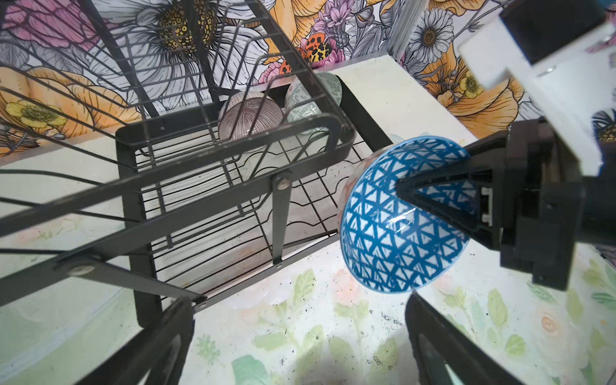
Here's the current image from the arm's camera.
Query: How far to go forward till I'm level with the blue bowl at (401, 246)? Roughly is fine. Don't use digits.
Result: ten centimetres
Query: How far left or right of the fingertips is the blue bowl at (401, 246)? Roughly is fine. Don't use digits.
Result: ten centimetres right
